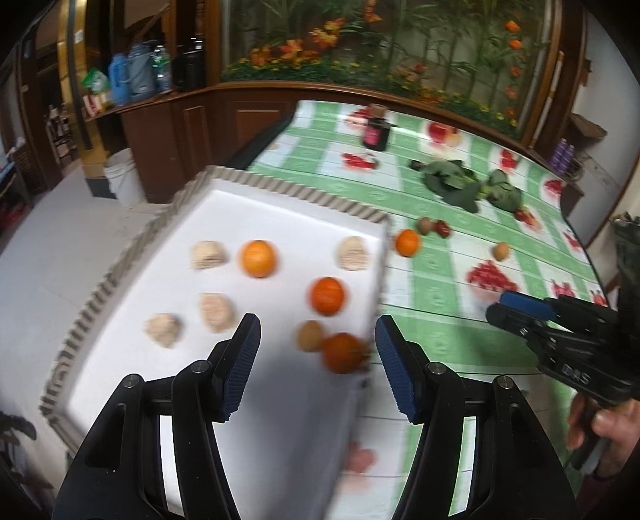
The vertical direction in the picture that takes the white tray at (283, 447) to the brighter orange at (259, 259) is up.
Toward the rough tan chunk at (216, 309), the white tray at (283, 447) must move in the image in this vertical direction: up.
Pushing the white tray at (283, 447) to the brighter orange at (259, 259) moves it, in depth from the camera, farther
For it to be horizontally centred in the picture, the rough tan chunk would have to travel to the right.
